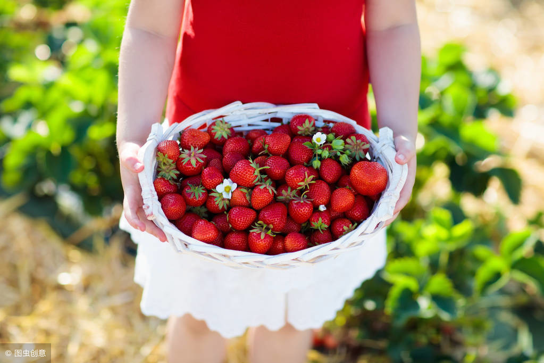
How far does the camera sit from the red strawberry at (369, 178) in inches?
35.0 inches
I'd like the distance from the camera to the white skirt. Give it in inches.
39.8 inches
Which is farther out, the surface at (458, 258) or the surface at (260, 156)?
the surface at (458, 258)
